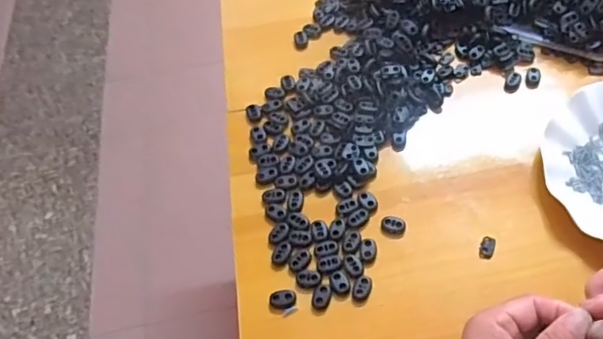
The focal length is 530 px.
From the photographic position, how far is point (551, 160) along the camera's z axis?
0.45m

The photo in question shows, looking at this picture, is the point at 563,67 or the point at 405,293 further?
the point at 563,67

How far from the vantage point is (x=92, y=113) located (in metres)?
1.32

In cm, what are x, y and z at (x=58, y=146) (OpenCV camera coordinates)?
(-51.2, -4.8, 127.1)

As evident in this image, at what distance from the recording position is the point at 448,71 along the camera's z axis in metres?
0.55

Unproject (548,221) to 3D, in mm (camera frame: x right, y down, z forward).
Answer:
(220, 46, 439)

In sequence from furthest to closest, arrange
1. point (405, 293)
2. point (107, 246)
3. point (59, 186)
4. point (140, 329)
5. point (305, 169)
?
1. point (59, 186)
2. point (107, 246)
3. point (140, 329)
4. point (305, 169)
5. point (405, 293)

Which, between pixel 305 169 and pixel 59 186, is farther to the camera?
pixel 59 186

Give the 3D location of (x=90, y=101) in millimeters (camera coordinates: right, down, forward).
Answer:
(-473, -154, 1343)

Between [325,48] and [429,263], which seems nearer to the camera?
[429,263]

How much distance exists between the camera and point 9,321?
105.2cm

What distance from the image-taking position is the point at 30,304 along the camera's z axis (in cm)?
105.6

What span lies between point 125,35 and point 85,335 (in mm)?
737

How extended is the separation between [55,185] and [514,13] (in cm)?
100.3

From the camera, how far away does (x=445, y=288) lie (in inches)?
16.87

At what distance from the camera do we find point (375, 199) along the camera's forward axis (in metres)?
0.48

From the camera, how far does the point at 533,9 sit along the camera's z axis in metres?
0.55

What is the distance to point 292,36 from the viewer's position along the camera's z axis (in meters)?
0.61

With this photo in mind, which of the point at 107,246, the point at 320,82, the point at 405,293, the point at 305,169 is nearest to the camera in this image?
the point at 405,293

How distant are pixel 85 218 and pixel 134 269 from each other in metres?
0.18

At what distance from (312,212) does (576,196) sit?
23.8cm

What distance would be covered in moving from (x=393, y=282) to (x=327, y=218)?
0.08 meters

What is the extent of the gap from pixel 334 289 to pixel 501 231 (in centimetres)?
15.5
